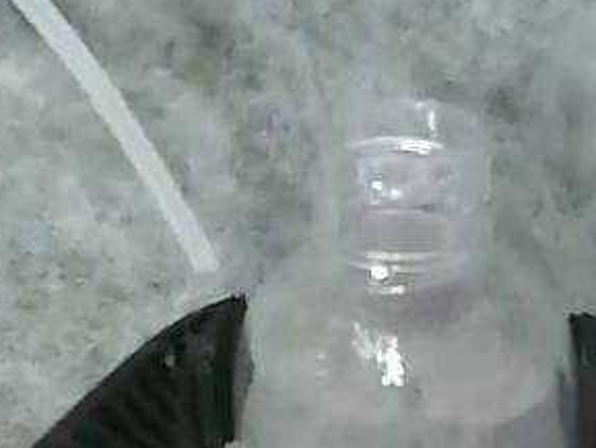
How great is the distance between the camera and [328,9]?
11.6cm

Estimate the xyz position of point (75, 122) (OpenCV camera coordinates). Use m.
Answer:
(-0.030, -0.014, 0.127)

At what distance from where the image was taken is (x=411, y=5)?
115 millimetres

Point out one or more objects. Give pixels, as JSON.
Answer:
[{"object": "uncapped clear bottle", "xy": [407, 292]}]

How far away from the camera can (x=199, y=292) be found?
138 mm

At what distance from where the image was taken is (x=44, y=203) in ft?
0.438

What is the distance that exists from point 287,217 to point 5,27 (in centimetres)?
4.4

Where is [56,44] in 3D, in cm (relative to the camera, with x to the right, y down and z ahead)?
(-3.1, -2.3, 12.2)

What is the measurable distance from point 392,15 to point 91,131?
0.142ft

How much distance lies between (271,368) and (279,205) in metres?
0.022

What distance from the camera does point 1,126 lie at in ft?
0.420

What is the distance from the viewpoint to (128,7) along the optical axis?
11.8 cm

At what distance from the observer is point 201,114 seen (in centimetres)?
12.5

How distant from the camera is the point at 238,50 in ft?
0.393

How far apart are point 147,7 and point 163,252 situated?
36 millimetres
